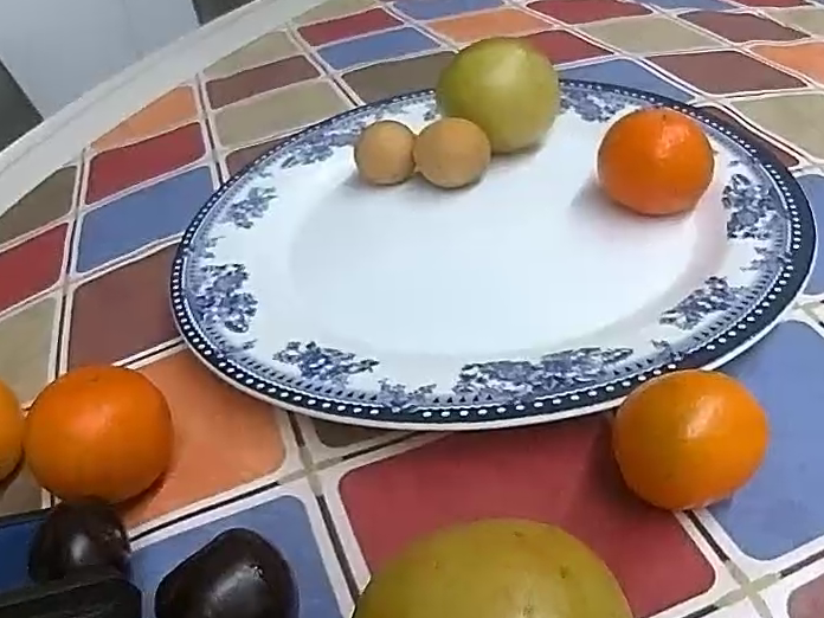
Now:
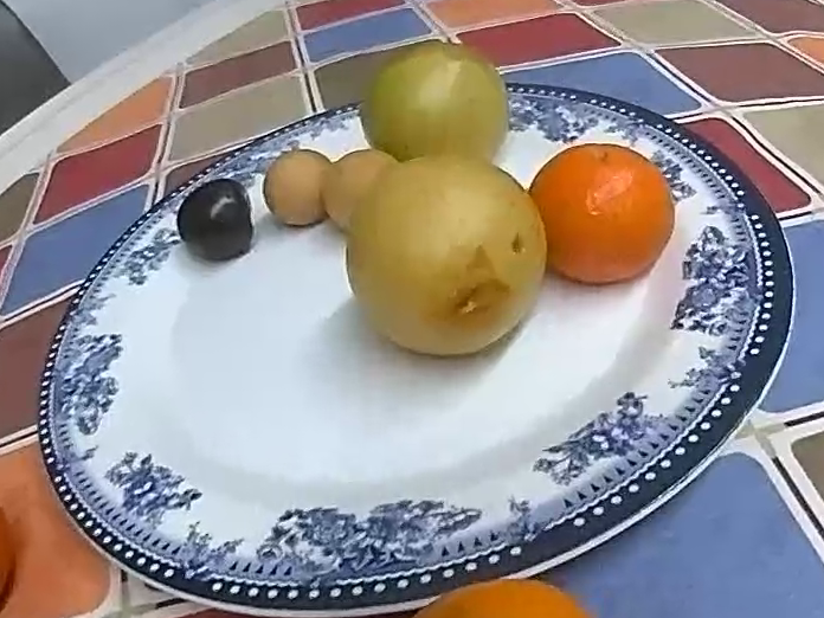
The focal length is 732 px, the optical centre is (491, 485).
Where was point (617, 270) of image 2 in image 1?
[676, 202]
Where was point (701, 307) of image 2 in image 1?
[746, 223]
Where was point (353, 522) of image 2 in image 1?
[529, 365]
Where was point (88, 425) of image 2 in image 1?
[237, 326]
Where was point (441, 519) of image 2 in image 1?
[602, 356]
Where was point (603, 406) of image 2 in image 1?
[695, 285]
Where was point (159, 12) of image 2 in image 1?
[115, 51]
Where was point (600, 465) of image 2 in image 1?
[711, 316]
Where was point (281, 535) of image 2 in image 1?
[469, 379]
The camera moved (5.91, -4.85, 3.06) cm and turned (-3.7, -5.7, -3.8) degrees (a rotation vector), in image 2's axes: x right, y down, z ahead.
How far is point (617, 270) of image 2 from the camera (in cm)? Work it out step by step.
Same point in image 1: (676, 202)
Lens distortion: too large to triangulate
Estimated depth ≈ 18.3 cm
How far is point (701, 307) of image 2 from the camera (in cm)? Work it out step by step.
Same point in image 1: (746, 223)
Lens distortion: too large to triangulate
Estimated depth ≈ 17.4 cm
